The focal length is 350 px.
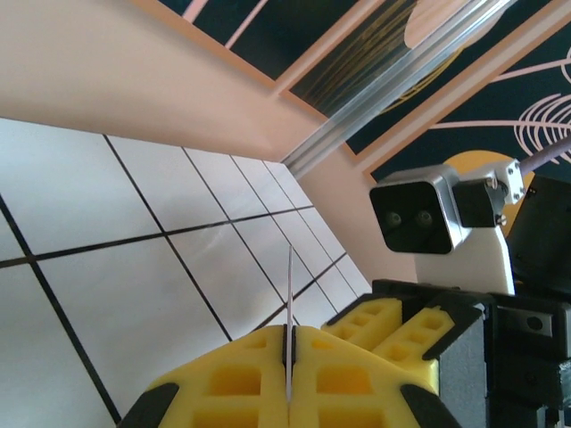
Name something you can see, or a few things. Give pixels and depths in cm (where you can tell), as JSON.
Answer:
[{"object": "credit card", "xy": [290, 283]}, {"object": "tiles", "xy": [135, 295], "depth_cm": 21.3}]

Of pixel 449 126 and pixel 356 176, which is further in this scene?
pixel 356 176

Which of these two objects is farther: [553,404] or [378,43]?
[378,43]

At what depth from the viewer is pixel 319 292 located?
1.409 ft

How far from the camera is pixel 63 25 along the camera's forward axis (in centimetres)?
20.2

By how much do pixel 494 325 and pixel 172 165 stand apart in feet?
0.95

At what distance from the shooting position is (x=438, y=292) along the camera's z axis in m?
0.17

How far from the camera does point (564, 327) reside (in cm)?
14.6

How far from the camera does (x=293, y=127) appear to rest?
567mm

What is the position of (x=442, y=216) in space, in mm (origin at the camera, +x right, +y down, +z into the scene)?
(74, 0, 164)

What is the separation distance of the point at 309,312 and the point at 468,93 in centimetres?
47.1

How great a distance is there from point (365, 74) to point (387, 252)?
316 mm

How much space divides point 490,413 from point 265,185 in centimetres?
39.5

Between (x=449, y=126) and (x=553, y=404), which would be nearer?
(x=553, y=404)

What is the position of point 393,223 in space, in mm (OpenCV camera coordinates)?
(57, 4, 183)

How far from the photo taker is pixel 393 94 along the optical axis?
62.3cm

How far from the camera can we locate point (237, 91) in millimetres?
376

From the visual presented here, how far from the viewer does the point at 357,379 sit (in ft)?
0.23
